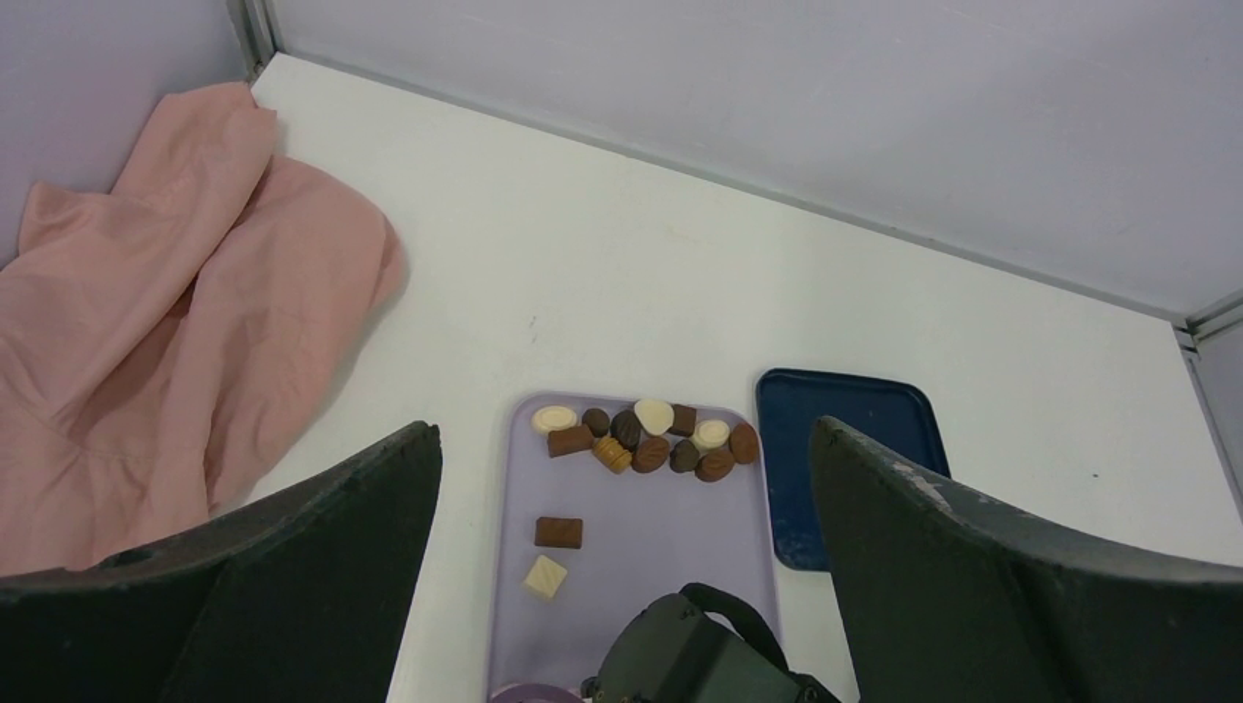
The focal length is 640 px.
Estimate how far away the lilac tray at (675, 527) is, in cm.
52.1
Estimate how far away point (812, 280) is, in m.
0.68
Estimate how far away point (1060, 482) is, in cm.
63.1
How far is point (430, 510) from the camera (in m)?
0.14
